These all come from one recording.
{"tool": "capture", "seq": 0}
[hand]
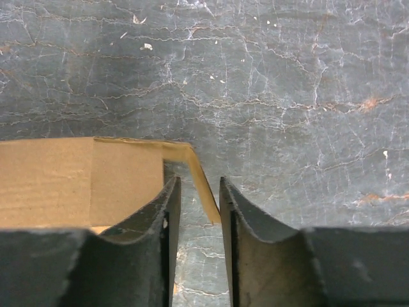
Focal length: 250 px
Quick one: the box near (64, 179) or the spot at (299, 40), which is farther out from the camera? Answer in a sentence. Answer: Looking at the spot at (299, 40) and the box near (64, 179), the one further back is the spot at (299, 40).
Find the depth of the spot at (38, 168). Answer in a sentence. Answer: Looking through the camera, the spot at (38, 168) is about 13.3 centimetres away.
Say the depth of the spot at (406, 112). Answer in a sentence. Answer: Relative to the camera, the spot at (406, 112) sits at a depth of 26.5 centimetres.
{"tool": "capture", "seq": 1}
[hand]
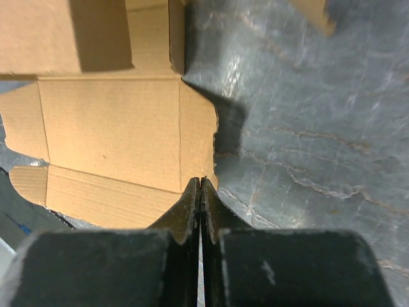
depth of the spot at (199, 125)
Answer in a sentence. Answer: As far as I can tell, the spot at (199, 125) is 18.2 centimetres from the camera.
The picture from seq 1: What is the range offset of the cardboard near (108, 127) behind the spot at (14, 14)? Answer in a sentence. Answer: The camera's distance to the cardboard near (108, 127) is greater than its distance to the spot at (14, 14) by 10.6 centimetres.
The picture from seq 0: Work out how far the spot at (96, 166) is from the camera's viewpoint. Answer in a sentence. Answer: In camera coordinates, the spot at (96, 166) has a depth of 13.6 centimetres.
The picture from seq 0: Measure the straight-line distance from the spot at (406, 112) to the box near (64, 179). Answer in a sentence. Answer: Measured point to point, the spot at (406, 112) and the box near (64, 179) are 32.7 centimetres apart.
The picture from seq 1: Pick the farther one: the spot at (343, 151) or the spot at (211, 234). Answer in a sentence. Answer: Given the spot at (343, 151) and the spot at (211, 234), the farther one from the lens is the spot at (343, 151).
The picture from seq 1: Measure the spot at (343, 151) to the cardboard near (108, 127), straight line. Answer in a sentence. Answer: The straight-line distance between the spot at (343, 151) and the cardboard near (108, 127) is 18.4 centimetres.
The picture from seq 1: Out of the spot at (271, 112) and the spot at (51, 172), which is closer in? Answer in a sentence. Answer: Out of the spot at (271, 112) and the spot at (51, 172), closest to the camera is the spot at (271, 112).
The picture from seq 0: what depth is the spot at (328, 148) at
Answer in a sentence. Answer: Seen from the camera, the spot at (328, 148) lies at a depth of 25.5 centimetres.
